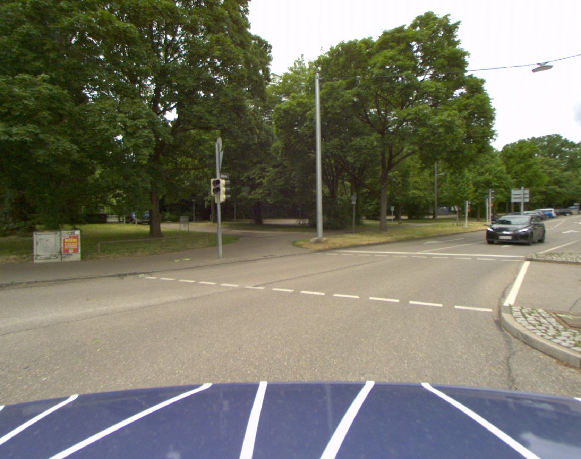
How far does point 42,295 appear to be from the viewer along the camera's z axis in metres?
7.18

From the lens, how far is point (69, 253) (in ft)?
34.9

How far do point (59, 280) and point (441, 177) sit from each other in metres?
54.3

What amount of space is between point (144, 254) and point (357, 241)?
12.5 m

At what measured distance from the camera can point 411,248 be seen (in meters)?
18.4

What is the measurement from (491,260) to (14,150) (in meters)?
16.7

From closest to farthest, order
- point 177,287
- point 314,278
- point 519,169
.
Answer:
point 177,287
point 314,278
point 519,169

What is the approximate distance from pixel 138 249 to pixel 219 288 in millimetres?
8011

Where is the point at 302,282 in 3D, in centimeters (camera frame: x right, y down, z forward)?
(30, 153, 929)

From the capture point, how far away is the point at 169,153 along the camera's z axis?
1969 centimetres

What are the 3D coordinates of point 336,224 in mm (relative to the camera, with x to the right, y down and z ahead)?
(4008, -482, 29469)

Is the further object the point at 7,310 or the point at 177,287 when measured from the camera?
the point at 177,287

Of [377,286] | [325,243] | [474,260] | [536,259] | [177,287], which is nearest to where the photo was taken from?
[177,287]

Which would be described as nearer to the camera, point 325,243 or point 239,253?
point 239,253

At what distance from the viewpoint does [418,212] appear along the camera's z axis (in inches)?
2076

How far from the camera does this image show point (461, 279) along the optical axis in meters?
9.24

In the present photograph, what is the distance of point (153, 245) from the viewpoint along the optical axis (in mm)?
15610

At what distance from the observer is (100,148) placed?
9.96 m

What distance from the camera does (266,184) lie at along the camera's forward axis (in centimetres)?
2630

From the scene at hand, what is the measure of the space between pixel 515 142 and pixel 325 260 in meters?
60.9

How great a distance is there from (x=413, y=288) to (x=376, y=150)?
500 inches

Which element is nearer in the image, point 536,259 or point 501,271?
point 501,271

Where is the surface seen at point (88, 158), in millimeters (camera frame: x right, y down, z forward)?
(-7461, -2610, 10936)
